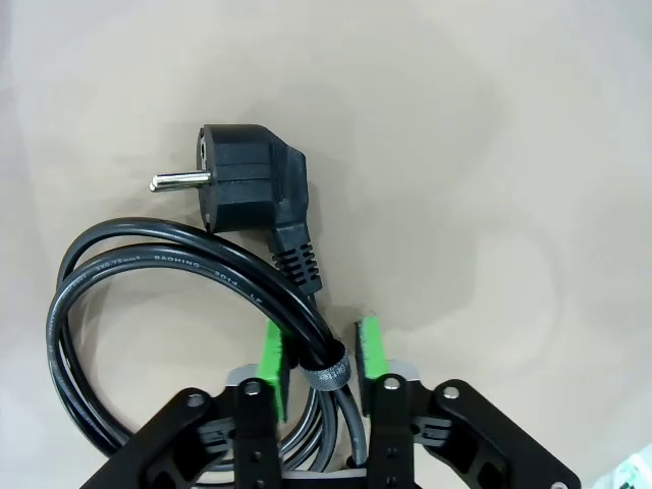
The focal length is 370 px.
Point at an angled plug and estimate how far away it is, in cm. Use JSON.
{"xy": [239, 183], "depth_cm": 11.2}
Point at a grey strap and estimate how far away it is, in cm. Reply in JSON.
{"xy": [328, 370], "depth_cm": 12.9}
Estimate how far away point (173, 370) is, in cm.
15.8
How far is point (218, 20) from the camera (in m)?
0.13
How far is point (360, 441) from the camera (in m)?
0.15
